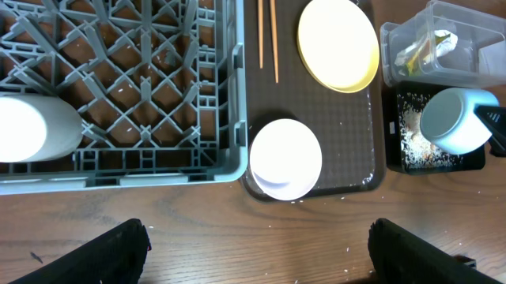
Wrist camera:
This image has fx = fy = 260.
In the pointing direction, the distance still to close between the jaws and the black tray at 341,115 is 383 mm.
Taken left-right from the claw, the white cup at 41,125 is located 190 mm to the left.
The distance between the camera and the white cup at 41,125 comes out to 226 mm.
Relative to my fingers, the black tray at 341,115 is on my right.
